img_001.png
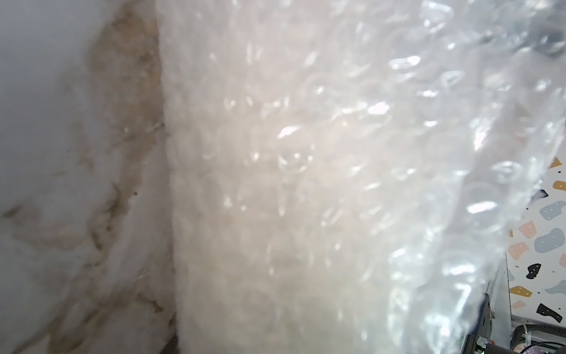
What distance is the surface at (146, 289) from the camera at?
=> The z-distance from the camera to the surface at (146, 289) is 9.0 cm.
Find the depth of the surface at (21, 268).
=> In this image, the depth of the surface at (21, 268) is roughly 7.0 cm.
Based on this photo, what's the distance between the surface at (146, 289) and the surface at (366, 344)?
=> The 3D distance between the surface at (146, 289) and the surface at (366, 344) comes to 7.1 cm.
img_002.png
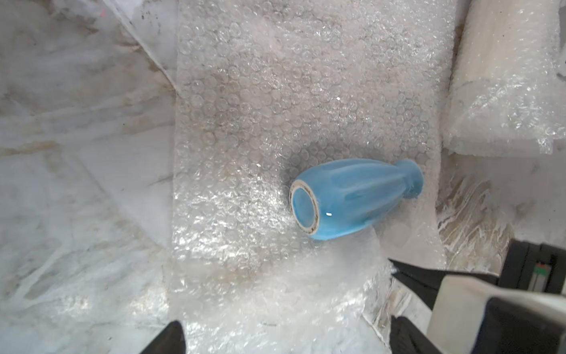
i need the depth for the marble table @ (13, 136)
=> The marble table @ (13, 136) lies at roughly 16.9 cm from the camera.
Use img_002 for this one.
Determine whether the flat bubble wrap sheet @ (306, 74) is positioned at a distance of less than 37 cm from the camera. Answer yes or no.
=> Yes.
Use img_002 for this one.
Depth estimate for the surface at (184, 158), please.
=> The surface at (184, 158) is at a depth of 20.6 cm.
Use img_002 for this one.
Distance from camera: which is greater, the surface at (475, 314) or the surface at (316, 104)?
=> Of the surface at (475, 314) and the surface at (316, 104), the more distant from the viewpoint is the surface at (316, 104).
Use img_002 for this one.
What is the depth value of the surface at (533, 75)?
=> Looking through the camera, the surface at (533, 75) is about 25.4 cm away.
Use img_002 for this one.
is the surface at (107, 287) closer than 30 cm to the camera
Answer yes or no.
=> Yes.
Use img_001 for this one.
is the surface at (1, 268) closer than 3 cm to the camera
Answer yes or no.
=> No.
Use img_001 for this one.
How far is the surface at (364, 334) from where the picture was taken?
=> From the look of it, the surface at (364, 334) is 8.0 cm from the camera.
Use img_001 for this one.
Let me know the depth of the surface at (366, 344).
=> From where the picture was taken, the surface at (366, 344) is about 7.9 cm away.
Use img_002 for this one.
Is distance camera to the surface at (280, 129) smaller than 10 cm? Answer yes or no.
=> No.
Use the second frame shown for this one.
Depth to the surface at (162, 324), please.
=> The distance from the camera to the surface at (162, 324) is 20.4 cm.
